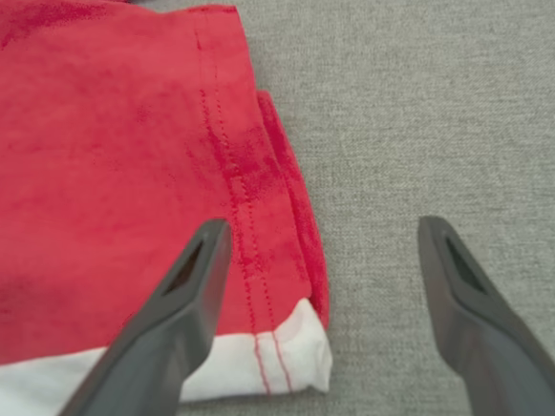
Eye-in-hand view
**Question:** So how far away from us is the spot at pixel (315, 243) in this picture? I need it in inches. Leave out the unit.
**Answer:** 5.2

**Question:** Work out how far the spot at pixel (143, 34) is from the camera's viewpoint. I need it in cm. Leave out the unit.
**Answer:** 17.8

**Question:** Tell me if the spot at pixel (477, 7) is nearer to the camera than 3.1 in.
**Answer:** No

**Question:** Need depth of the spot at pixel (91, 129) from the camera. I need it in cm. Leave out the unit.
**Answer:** 16.4

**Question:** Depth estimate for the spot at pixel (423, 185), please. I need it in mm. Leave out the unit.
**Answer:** 145

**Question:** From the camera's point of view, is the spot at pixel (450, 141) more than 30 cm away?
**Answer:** No

